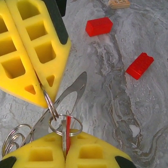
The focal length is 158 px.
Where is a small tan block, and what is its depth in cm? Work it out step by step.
Pixel: (118, 3)
Opposite edges: (108, 4), (129, 2)
Span in pixels = sqrt((129 - 108)**2 + (4 - 2)**2) = 21 px
Physical span ~ 6.7 cm
Depth = focal length * physical span / span in pixels = 158 * 6.7 / 21 = 50.4 cm
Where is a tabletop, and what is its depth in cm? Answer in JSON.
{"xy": [160, 115], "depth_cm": 30.2}
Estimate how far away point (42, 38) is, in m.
0.086
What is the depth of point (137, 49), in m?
0.396
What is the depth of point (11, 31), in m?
0.082
